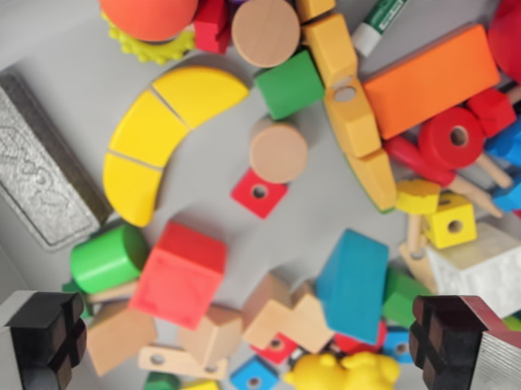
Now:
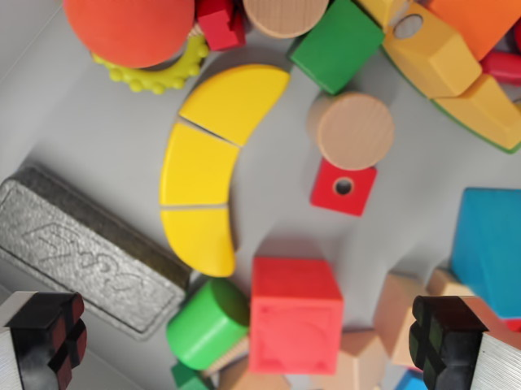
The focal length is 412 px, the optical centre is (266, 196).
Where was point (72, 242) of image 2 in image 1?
[22, 149]
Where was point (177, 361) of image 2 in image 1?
[72, 279]
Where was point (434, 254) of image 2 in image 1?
[306, 270]
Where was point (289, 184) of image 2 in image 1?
[218, 174]
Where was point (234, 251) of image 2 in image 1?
[154, 209]
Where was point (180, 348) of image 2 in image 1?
[78, 269]
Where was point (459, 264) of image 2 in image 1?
[321, 283]
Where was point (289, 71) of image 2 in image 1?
[249, 89]
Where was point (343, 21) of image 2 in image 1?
[299, 71]
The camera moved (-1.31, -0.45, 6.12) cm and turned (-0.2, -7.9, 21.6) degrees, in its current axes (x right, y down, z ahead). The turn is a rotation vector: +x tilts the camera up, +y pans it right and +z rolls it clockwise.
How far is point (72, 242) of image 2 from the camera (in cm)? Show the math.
In image 1: (22, 149)
Lens distortion: small
Without the rotation = (22, 149) rotated by (0.2, 7.9, -21.6) degrees = (92, 228)
Shift in x = 92 - 72 = 20 px
Pixels from centre = 92 - 266 = -174 px
Depth = (focal length * move right - pixels from centre * move ahead) / shift = (412 * (-1.31) - (-174) * 6.12) / 20 = (-539.72 - (-1064.88)) / 20 = 525.16 / 20 = 26.3 cm
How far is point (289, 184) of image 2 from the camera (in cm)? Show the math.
In image 1: (218, 174)
Lens distortion: small
Without the rotation = (218, 174) rotated by (0.2, 7.9, -21.6) degrees = (269, 181)
Shift in x = 269 - 289 = -20 px
Pixels from centre = 269 - 266 = 3 px
Depth = (focal length * move right - pixels from centre * move ahead) / shift = (412 * (-1.31) - 3 * 6.12) / (-20) = (-539.72 - 18.36) / (-20) = -558.08 / (-20) = 27.9 cm
